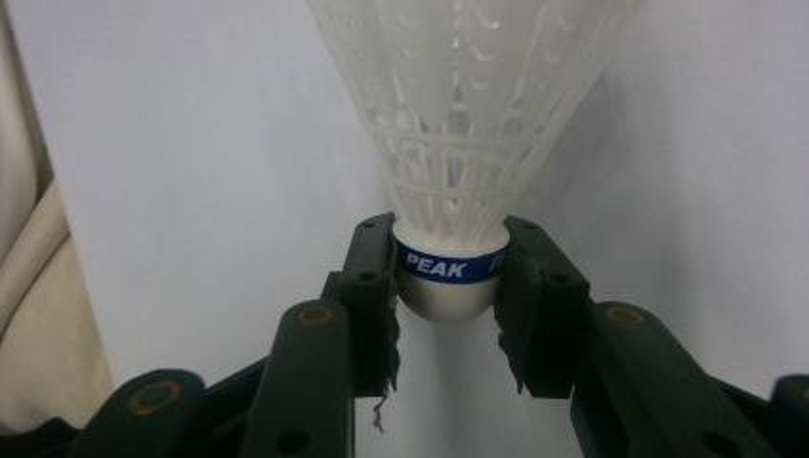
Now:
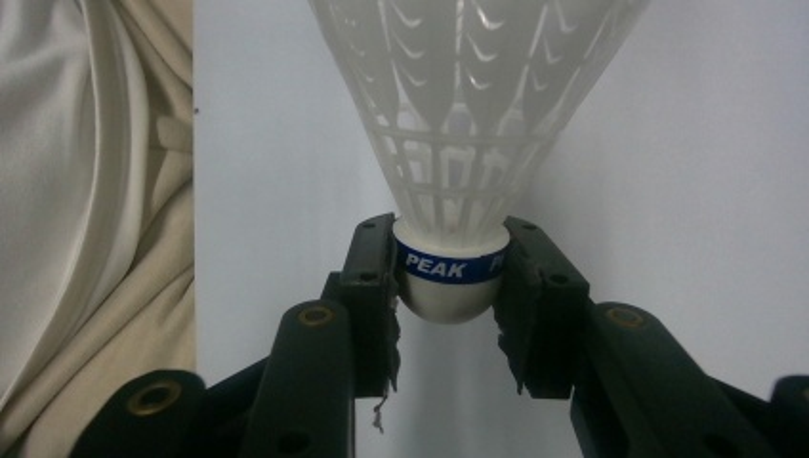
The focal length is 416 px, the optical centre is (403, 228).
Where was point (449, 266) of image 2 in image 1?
moved
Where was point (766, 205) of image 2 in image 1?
out of view
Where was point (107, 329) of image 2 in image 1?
[30, 261]
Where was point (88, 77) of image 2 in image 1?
out of view
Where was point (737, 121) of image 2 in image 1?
out of view
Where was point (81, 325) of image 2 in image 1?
out of view
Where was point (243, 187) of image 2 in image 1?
[86, 32]
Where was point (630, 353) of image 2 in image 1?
on the gripper
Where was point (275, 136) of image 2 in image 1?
out of view
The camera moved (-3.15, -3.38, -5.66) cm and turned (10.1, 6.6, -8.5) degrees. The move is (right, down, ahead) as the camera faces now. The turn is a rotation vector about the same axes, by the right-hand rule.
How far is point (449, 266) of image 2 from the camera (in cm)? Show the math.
In image 1: it moved, so can't triangulate
Estimated depth ≈ 7.5 cm
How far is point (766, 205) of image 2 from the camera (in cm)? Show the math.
In image 1: out of view, so can't triangulate
Estimated depth ≈ 19.8 cm
